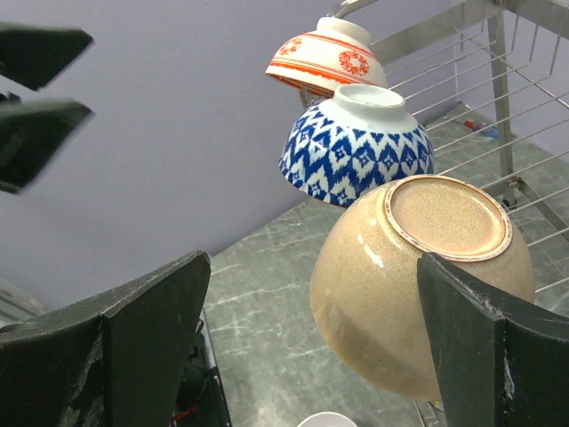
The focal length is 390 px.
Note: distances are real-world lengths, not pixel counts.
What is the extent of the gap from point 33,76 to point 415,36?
361 millimetres

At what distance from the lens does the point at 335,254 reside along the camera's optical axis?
0.589 feet

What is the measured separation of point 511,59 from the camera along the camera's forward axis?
0.645 meters

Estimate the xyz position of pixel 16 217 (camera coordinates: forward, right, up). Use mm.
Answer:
(714, -458, -7)

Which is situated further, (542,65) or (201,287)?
(542,65)

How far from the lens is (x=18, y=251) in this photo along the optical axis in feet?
2.462

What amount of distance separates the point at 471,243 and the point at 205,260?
0.357 feet

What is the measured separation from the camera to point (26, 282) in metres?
0.792

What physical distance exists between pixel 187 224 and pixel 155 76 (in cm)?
30.5

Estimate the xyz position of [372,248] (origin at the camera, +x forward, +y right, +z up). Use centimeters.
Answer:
(16.3, 3.8, -1.5)

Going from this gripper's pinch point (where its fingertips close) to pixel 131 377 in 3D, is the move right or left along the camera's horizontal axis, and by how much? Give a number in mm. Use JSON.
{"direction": "left", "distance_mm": 47}

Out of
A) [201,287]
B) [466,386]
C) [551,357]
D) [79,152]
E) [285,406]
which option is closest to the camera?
[551,357]

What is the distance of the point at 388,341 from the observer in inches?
6.19

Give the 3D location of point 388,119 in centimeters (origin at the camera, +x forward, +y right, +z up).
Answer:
(24.2, 6.7, 6.0)

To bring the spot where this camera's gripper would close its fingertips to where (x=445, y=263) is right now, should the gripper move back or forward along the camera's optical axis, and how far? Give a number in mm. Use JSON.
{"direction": "back", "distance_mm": 29}

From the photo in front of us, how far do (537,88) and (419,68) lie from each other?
25.1cm

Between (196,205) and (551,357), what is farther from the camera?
(196,205)

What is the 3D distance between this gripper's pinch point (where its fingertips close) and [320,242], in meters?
0.611

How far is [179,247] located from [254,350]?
304 mm

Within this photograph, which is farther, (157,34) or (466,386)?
(157,34)

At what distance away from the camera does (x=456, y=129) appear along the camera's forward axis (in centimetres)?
79.6

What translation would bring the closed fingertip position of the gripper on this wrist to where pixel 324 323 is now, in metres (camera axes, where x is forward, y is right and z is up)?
(0.036, 0.008, -0.035)

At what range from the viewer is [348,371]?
0.567m

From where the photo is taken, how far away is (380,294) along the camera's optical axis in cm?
15.8

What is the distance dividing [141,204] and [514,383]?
77.1 cm

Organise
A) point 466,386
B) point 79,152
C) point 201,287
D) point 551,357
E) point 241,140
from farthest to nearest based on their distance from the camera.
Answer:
point 241,140 → point 79,152 → point 201,287 → point 466,386 → point 551,357

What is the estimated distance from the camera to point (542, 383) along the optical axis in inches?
2.32
